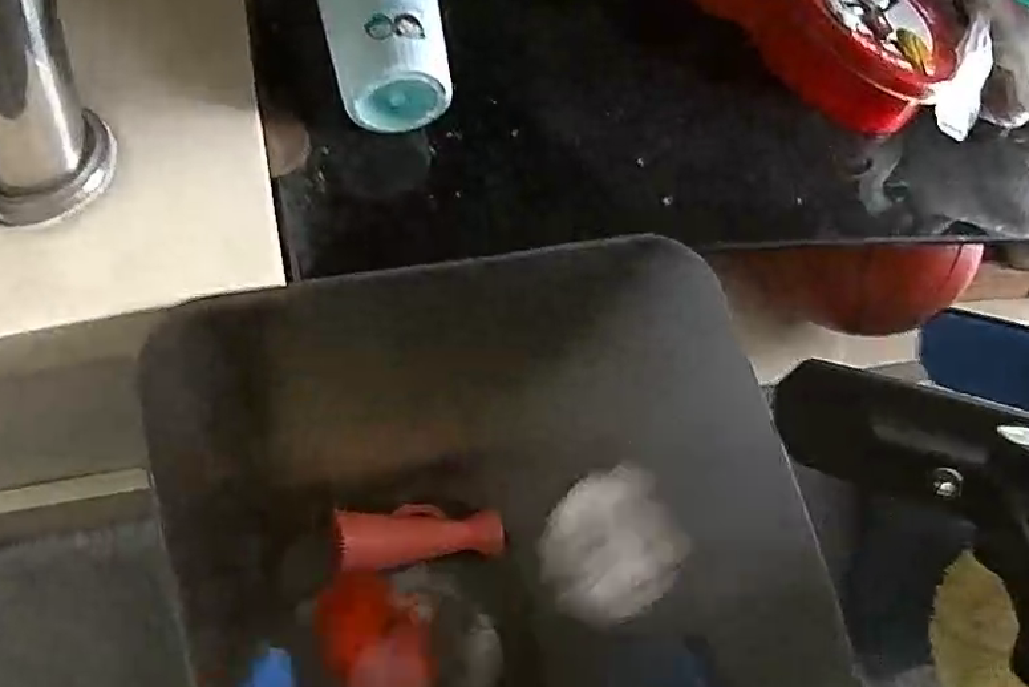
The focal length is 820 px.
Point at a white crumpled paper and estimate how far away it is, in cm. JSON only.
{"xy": [607, 545], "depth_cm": 23.2}
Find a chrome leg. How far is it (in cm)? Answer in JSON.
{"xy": [17, 84], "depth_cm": 18.5}
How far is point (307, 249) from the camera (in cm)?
25.6
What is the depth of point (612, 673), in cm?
22.1
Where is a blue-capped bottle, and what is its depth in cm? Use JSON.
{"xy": [377, 5], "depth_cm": 25.1}
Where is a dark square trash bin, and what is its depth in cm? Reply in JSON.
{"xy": [215, 444], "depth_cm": 21.4}
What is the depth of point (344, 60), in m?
0.25
